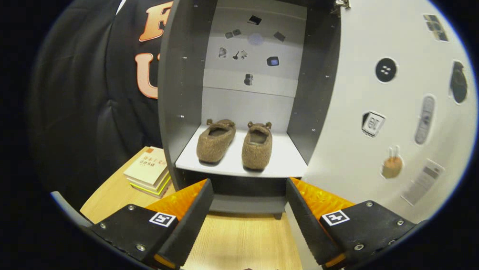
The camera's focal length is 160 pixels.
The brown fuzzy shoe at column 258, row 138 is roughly 6.5 cm across.
